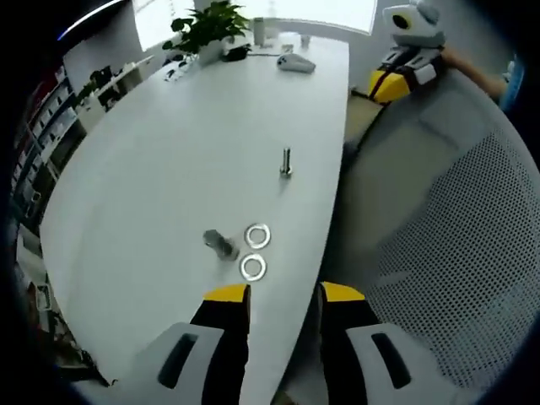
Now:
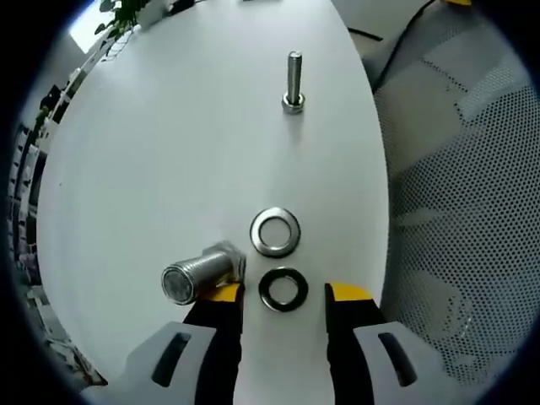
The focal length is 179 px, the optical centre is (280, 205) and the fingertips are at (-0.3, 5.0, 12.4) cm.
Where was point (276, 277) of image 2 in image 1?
[251, 259]
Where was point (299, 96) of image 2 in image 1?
[289, 169]
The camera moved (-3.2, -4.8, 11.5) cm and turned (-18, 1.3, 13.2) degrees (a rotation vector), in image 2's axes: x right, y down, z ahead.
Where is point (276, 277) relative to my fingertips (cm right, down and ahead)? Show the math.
Match in image 1: (251, 259)
Lens distortion: small
Corrected for the turn = (251, 259) rotated by (18, -1.3, -13.2) degrees = (255, 207)
Disparity in y = 207 − 277 = -70 px
Pixels from centre = 207 − 205 = 2 px
Depth = (focal length × move down − pixels from centre × move ahead) ÷ disparity = (179 × (-4.8) − 2 × 11.5) ÷ (-70) = (-859.2 − 23) ÷ (-70) = -882.2 ÷ (-70) = 12.6 cm
Right of the camera ≈ -0.3 cm
Down from the camera ≈ 5.3 cm
From the fingertips = (right, down, depth) − fingertips = (-0.3, 5.3, 12.6) − (-0.3, 5.0, 12.4) = (0.0, 0.3, 0.2) cm
If I closed now, would that point be between the fingertips? yes
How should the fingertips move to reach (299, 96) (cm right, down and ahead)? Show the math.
Match in image 1: (289, 169)
Lens distortion: too large to triangulate
Depth ≈ 13.3 cm
Right of the camera ≈ 1.7 cm
Down from the camera ≈ -9.4 cm
From the fingertips = (right, down, depth) − fingertips = (1.7, -9.4, 13.3) − (-0.3, 5.0, 12.4) = (2.0, -14.4, 0.9) cm
If I closed now, would that point be between the fingertips? no
